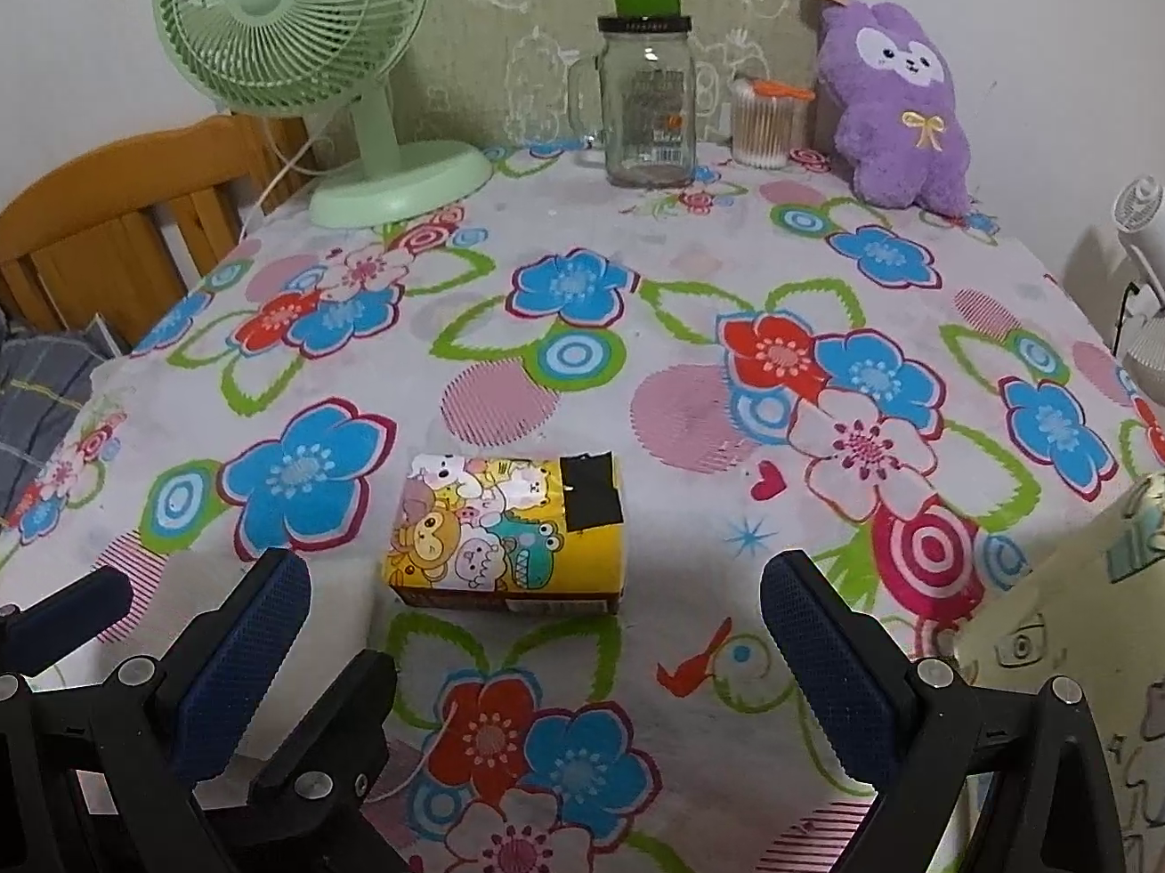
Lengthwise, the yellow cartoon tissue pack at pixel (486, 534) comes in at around 7.3 cm.
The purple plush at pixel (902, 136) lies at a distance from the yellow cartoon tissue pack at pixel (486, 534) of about 42.9 cm.
